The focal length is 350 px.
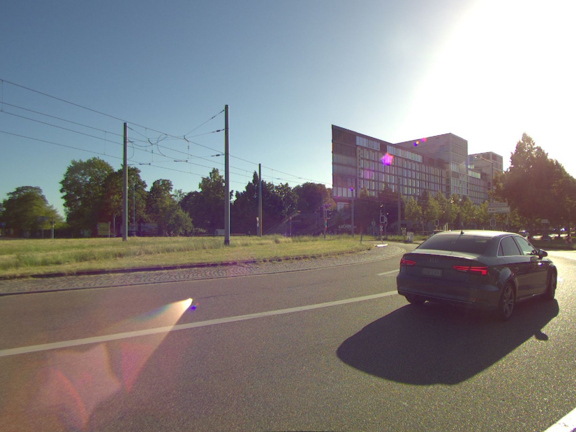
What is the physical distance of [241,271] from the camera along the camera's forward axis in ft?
34.0

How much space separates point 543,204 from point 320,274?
4906 centimetres

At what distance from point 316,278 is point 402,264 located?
357cm

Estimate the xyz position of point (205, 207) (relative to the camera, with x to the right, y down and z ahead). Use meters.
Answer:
(-15.33, -1.50, 66.98)

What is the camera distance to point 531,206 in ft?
160

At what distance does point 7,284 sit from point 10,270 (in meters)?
1.87

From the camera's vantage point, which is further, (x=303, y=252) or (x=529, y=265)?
(x=303, y=252)

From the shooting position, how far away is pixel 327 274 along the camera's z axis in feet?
32.3

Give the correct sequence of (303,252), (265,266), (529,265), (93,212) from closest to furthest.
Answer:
(529,265), (265,266), (303,252), (93,212)

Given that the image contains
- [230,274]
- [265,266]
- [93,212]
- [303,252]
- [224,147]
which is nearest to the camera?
[230,274]

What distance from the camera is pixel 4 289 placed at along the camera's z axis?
7796 millimetres

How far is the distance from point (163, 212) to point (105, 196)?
1788cm

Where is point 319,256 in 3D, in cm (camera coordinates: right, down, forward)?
(122, 153, 1379)

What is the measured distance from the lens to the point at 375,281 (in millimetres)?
8681

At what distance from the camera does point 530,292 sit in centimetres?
691

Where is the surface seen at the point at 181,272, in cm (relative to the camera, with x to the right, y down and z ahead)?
(-287, 148, 975)

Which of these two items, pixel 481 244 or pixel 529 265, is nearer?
pixel 481 244

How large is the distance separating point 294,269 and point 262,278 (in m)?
2.00

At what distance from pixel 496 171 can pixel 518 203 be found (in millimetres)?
5767

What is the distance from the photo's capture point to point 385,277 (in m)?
5.62

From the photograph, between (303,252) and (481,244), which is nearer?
(481,244)

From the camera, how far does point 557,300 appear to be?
6.55 metres

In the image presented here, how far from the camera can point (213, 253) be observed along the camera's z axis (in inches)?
533
